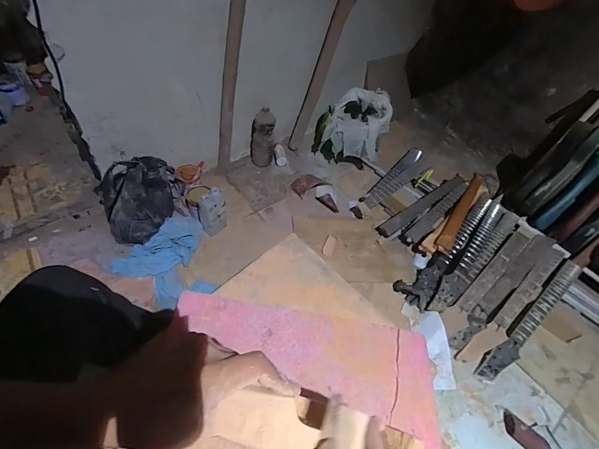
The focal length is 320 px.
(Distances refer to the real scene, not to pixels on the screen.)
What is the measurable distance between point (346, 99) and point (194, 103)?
709 millimetres

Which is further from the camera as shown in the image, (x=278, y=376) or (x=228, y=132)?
(x=228, y=132)

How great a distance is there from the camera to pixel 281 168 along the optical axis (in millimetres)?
1588

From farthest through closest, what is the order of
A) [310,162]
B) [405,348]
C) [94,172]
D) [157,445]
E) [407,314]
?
[310,162] → [94,172] → [407,314] → [405,348] → [157,445]

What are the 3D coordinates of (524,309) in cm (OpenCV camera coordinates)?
(79.5, 29.7, 118.6)

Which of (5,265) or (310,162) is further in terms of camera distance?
(310,162)

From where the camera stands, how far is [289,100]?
4.986 ft

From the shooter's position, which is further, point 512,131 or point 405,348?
point 512,131

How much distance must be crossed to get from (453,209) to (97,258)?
144.8 cm

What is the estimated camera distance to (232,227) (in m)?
1.327

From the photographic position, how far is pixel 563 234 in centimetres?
137.1

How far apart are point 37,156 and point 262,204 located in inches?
41.67

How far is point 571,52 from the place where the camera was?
139.0cm

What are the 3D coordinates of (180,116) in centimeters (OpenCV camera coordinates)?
(-50.3, -45.4, 127.9)

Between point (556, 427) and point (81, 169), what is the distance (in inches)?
78.30

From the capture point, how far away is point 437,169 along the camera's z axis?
1.712 m

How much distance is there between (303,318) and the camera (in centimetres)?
70.3

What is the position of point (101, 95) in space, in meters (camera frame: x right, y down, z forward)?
(-0.772, -0.503, 1.163)

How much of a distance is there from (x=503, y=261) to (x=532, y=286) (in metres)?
0.122

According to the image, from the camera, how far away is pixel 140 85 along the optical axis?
1.140 metres

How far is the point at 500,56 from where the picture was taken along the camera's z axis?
160.7 cm

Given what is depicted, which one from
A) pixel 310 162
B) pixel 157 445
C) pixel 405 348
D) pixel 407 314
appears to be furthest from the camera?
pixel 310 162

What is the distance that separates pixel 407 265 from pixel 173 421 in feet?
3.928
